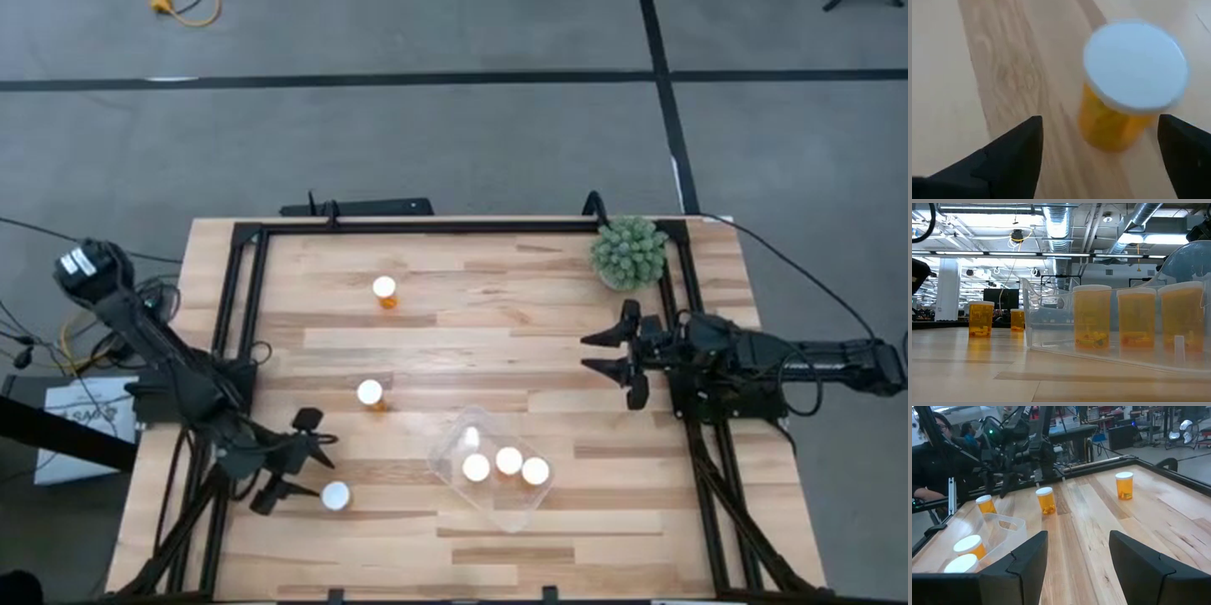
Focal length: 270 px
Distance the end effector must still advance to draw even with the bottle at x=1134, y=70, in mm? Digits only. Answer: 17
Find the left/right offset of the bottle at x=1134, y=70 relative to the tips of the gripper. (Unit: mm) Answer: right 14
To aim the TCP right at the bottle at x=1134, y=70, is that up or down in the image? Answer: up
